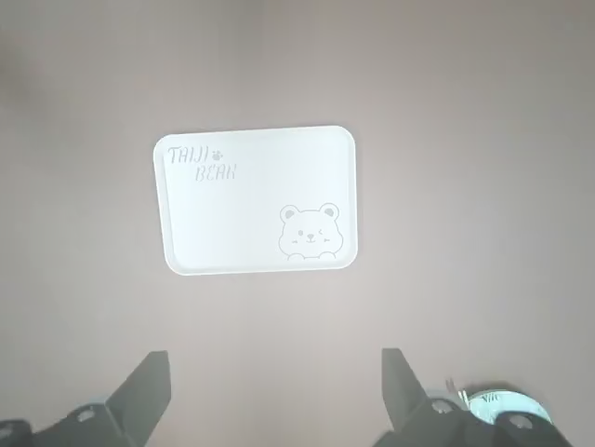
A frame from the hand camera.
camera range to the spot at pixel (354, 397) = 62 cm
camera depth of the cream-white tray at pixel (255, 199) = 56 cm
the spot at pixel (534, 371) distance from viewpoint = 60 cm
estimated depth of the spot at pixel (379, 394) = 62 cm
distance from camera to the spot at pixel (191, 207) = 57 cm
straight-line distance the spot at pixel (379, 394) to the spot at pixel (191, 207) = 45 cm
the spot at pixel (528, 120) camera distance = 53 cm
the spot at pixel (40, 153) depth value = 56 cm
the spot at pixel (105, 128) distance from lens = 55 cm
